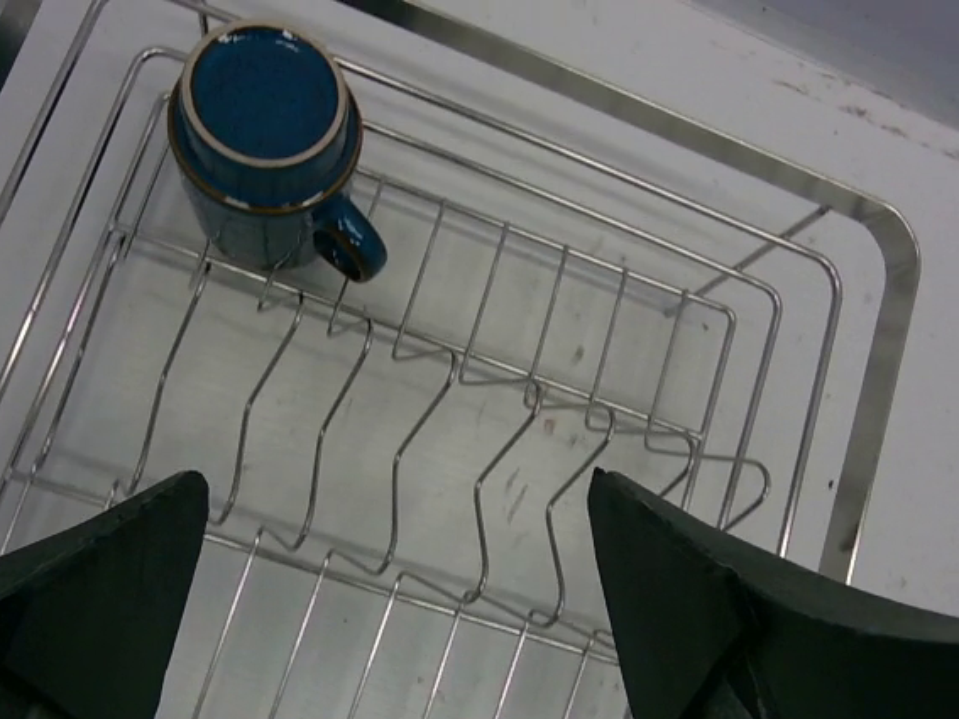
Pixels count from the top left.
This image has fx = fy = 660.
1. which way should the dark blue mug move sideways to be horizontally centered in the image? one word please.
Right.
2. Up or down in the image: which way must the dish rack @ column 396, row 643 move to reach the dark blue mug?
Up.
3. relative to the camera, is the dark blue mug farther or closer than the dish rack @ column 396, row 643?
Closer.
